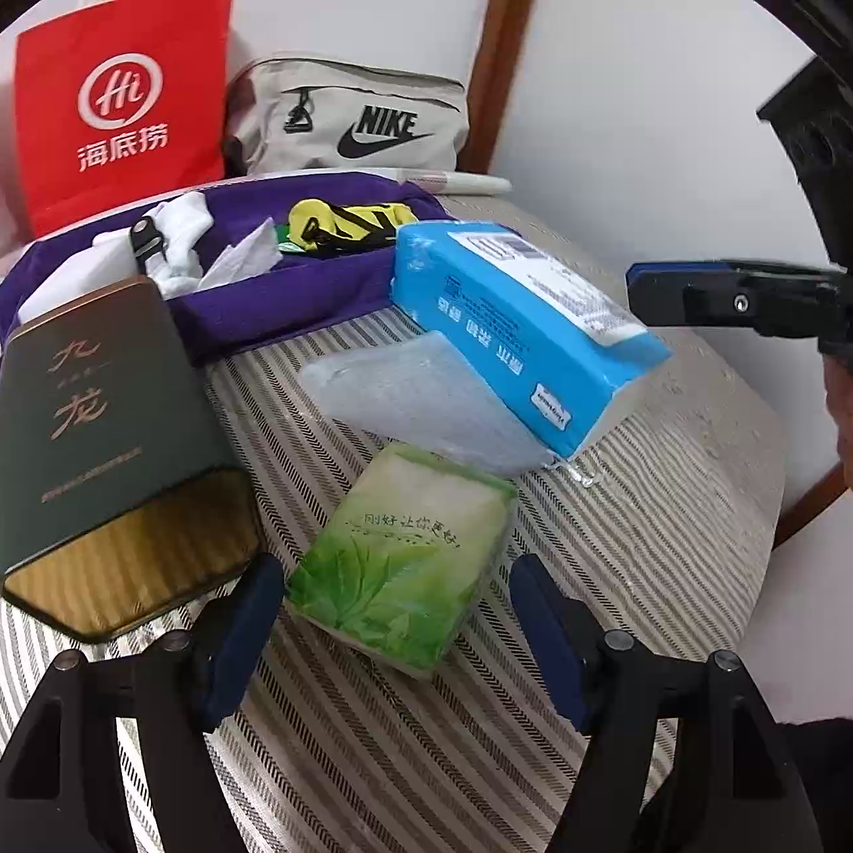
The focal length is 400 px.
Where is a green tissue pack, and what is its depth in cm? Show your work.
Position in the image: (390, 579)
Endpoints: (335, 512), (479, 590)
Size in pixels = sqrt((479 - 335)**2 + (590 - 512)**2) = 164 px
Actual size ~ 5.6 cm
Distance from the camera = focal length * actual size / size in pixels = 400 * 5.6 / 164 = 13.7 cm
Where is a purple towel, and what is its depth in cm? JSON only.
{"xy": [306, 294], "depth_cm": 20.8}
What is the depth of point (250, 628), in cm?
8.7
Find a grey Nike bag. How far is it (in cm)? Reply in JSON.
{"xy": [339, 128], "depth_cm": 35.0}
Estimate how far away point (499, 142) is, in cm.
58.0
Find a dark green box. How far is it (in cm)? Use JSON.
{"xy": [124, 510], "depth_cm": 8.2}
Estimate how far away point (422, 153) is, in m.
0.42
